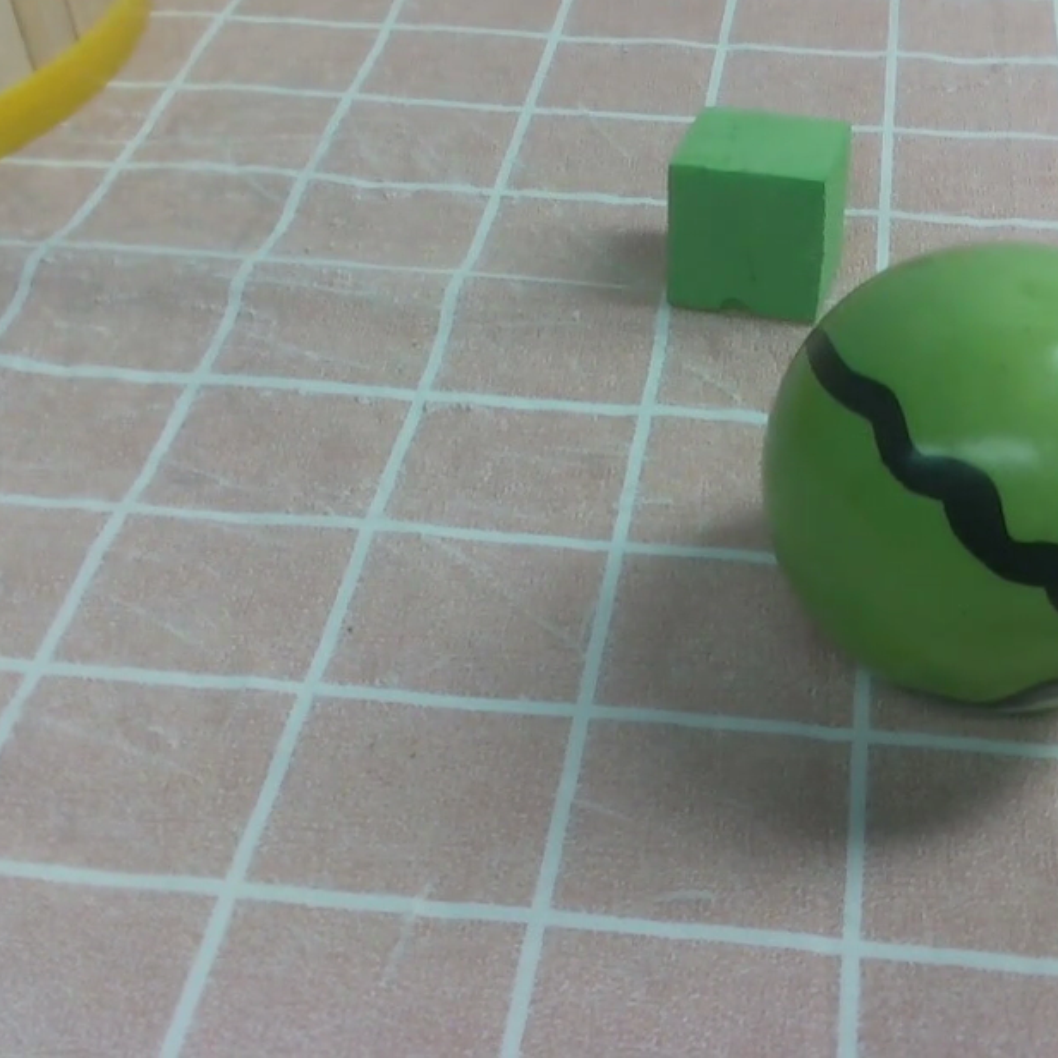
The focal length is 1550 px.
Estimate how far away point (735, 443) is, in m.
0.324
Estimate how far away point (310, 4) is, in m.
0.467
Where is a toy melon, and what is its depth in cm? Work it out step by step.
Location: (1003, 474)
Opposite edges: (949, 700), (1053, 248)
Apparent span = sqrt((1053 - 949)**2 + (700 - 248)**2) = 464 px
Actual span ~ 7.3 cm
Depth = focal length * actual span / apparent span = 1550 * 7.3 / 464 = 24.4 cm
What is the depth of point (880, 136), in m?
0.414
